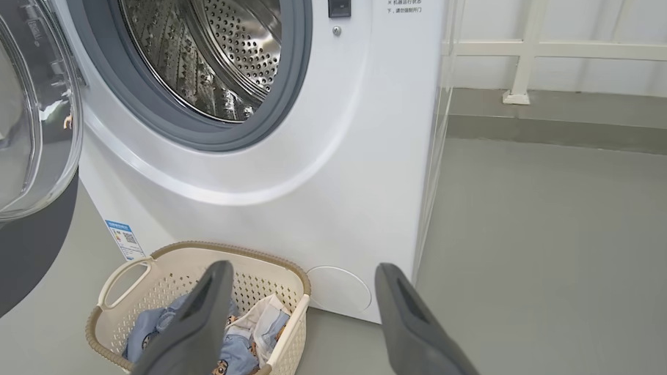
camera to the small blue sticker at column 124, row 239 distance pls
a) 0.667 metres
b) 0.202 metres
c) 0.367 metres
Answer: a
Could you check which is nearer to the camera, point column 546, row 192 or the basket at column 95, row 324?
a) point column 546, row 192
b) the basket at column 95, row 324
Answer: b
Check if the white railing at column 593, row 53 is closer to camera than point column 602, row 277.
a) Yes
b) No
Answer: b
